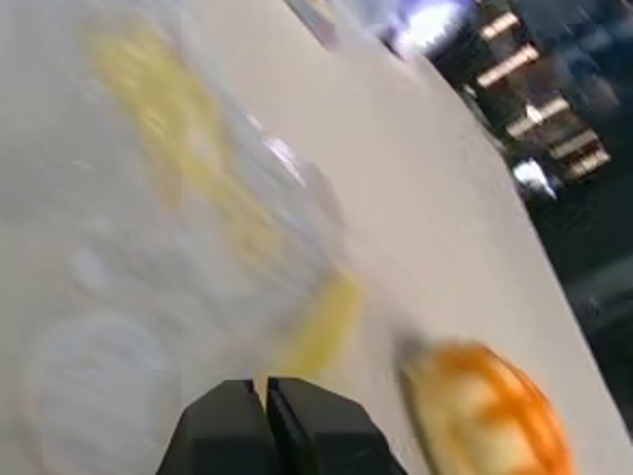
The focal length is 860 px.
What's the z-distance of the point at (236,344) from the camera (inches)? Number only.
9.4
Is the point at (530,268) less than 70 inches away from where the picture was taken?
yes
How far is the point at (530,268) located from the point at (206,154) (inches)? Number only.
20.5
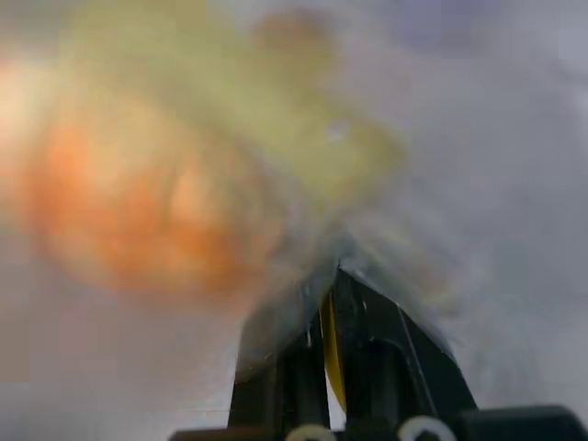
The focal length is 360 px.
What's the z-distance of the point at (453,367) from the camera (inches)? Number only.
2.5
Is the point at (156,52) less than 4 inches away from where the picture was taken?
no
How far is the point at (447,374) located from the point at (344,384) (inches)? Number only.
0.7
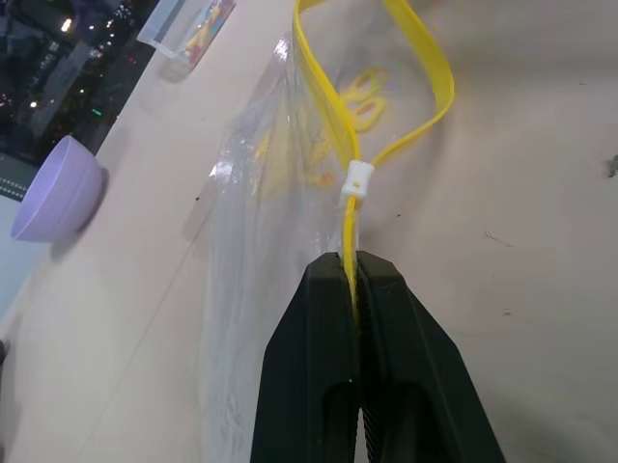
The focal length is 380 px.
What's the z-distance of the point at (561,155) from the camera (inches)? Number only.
4.6
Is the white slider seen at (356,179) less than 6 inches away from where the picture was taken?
yes
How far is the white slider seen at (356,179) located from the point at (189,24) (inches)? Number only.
16.3
